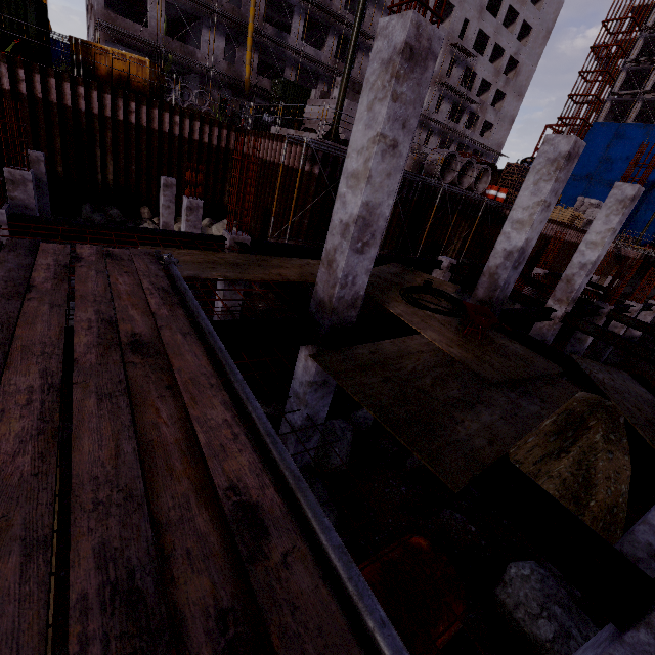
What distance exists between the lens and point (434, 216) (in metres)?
19.3

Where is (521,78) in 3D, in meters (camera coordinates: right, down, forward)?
(29.41, -37.79, 49.66)

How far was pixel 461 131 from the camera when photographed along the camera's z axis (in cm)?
4831

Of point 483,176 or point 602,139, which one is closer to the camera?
point 483,176

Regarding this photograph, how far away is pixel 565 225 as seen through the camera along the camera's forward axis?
2877 centimetres

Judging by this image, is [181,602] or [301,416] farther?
[301,416]

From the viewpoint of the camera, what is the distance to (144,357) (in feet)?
5.05

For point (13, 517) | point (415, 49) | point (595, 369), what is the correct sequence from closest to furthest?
point (13, 517), point (415, 49), point (595, 369)

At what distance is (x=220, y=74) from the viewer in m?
28.5

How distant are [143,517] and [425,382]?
4175mm

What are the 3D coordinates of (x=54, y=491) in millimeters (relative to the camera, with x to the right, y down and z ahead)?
(-746, 449, 896)

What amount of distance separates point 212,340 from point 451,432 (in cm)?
302

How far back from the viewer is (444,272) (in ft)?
49.2

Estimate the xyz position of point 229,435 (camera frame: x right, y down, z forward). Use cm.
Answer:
(-36, 40, 122)

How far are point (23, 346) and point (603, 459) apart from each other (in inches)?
424

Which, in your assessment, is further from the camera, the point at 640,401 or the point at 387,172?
the point at 640,401

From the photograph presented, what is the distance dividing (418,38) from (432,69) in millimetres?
420

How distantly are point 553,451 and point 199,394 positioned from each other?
1057cm

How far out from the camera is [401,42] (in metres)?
3.89

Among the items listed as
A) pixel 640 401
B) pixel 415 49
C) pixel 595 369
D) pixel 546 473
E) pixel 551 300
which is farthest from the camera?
pixel 551 300

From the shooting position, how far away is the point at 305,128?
18.3 metres

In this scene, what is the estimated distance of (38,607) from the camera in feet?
2.24

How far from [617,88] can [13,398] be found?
76944 mm
